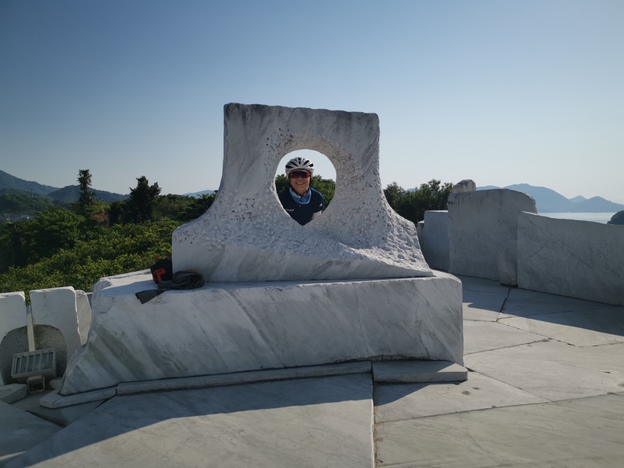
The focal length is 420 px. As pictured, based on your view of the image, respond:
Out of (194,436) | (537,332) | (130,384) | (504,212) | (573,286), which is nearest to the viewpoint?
(194,436)

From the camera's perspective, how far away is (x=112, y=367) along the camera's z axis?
301 cm

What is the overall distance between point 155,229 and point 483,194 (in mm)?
17920

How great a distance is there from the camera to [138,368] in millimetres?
3027

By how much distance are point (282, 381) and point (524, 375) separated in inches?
72.2

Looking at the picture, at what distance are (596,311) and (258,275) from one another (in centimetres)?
439

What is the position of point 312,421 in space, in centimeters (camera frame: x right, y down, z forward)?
(0, 109, 243)

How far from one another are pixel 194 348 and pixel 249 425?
2.86ft

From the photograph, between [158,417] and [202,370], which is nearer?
[158,417]

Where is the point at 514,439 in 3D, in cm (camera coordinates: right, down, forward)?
(105, 107, 217)

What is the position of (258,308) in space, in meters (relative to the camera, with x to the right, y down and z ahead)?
(-0.40, 0.56, 3.12)

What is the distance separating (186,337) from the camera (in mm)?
3061

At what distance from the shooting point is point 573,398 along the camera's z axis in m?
2.72

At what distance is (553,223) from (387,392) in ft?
15.7

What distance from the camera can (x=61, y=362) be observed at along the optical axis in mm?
3617

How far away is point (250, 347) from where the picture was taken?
3.12 meters

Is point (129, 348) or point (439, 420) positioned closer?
point (439, 420)

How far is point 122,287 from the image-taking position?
322 centimetres

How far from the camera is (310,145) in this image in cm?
384

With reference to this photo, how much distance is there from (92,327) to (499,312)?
457 cm

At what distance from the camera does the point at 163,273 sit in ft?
10.9

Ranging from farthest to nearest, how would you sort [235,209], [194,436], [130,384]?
[235,209] > [130,384] > [194,436]

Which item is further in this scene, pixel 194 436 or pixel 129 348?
pixel 129 348
